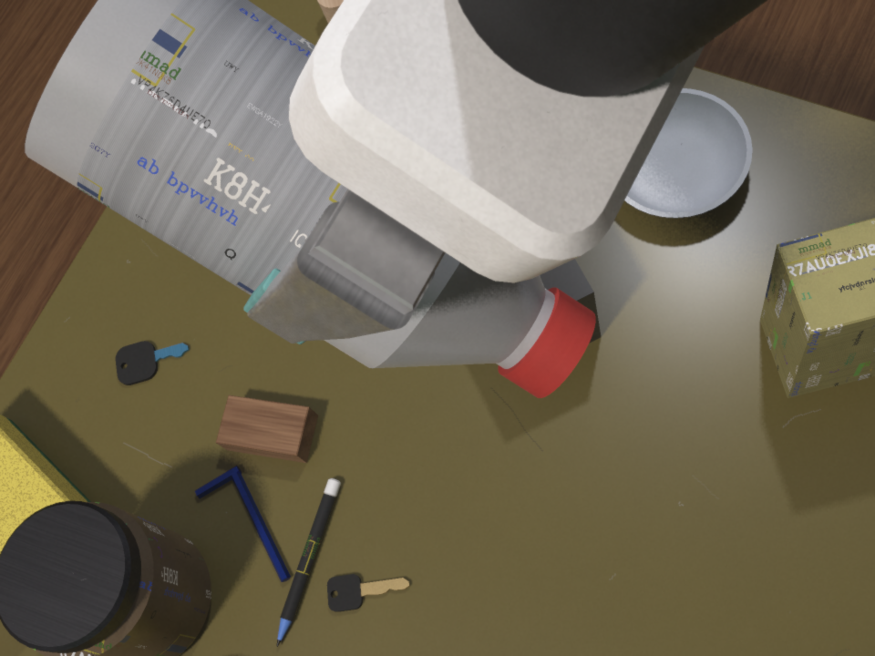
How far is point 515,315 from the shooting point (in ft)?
0.975

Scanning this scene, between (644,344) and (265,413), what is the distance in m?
0.214

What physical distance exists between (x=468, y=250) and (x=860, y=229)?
37.8 centimetres

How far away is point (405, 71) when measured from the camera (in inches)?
6.03

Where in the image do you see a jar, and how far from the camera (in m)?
(101,584), 0.507 m

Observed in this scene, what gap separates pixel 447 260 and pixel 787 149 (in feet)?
1.339

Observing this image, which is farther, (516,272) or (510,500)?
(510,500)

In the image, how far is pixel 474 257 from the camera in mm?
170

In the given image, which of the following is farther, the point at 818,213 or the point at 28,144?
the point at 818,213

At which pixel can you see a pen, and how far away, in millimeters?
(308, 557), 587 millimeters

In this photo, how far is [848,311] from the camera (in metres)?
0.483

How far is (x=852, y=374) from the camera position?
0.556m

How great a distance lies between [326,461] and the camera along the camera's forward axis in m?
0.611

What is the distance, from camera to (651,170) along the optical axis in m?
0.631

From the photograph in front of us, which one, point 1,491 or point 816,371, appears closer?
point 816,371

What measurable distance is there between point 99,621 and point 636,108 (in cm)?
41.9

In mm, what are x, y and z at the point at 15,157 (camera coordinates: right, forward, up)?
(-583, 1507, 236)

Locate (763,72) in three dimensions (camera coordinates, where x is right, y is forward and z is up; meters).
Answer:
(0.398, 1.330, 0.312)

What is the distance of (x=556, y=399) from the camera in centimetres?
59.8
